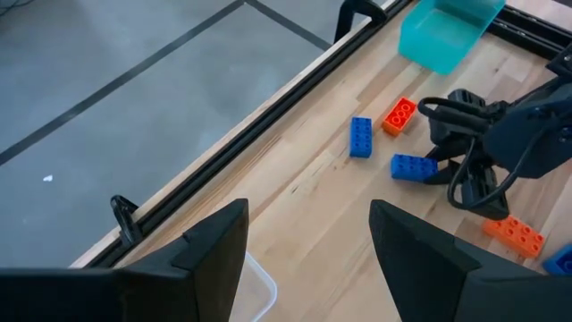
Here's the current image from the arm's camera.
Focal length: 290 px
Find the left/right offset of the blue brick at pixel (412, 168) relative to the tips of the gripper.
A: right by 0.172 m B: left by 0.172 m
A

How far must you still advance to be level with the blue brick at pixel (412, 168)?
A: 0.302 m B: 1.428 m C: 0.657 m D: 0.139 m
A

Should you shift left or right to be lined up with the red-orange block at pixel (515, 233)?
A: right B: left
A

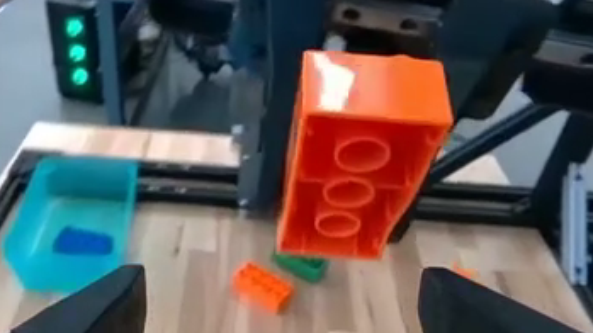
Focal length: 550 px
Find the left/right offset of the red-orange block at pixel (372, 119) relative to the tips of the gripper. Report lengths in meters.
Right by 0.016 m

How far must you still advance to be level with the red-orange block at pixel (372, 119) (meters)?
0.013 m

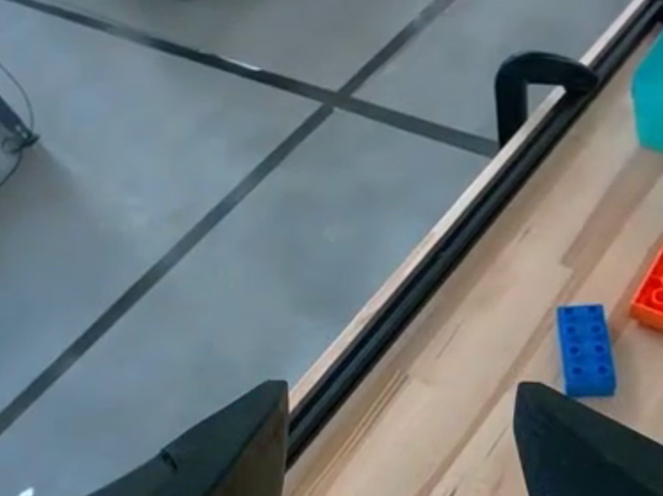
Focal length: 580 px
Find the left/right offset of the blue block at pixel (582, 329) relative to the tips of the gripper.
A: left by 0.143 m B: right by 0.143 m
B

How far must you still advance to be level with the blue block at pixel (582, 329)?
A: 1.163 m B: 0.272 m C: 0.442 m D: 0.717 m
B

